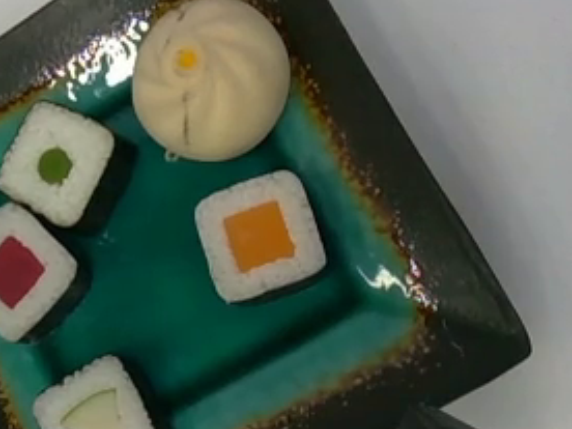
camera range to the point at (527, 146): 32 cm
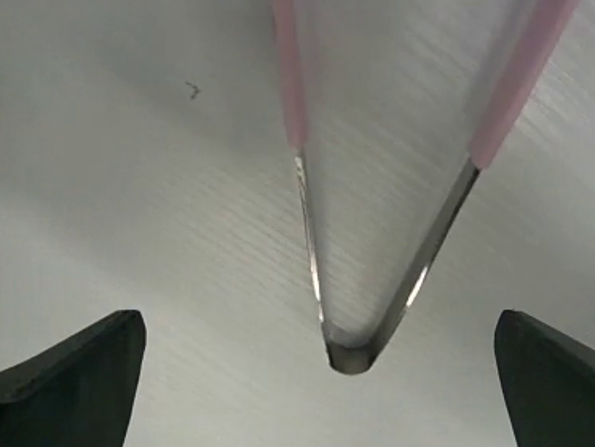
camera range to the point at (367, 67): 18 cm
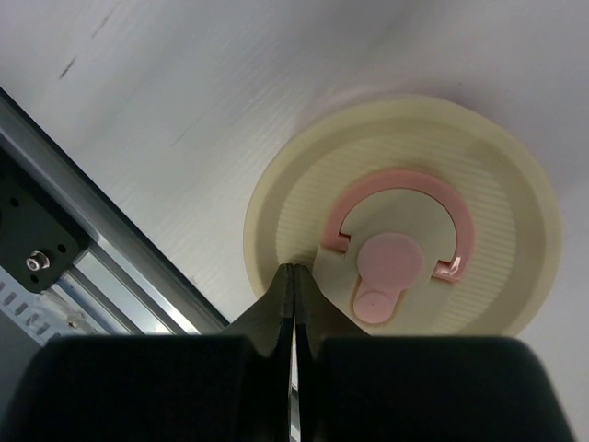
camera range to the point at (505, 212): 13 cm
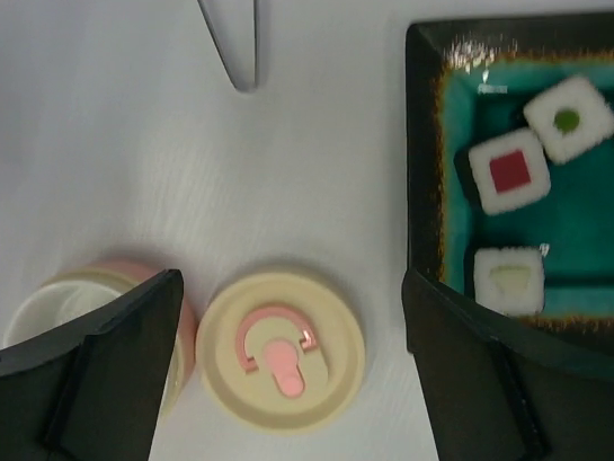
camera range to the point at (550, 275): 28 cm
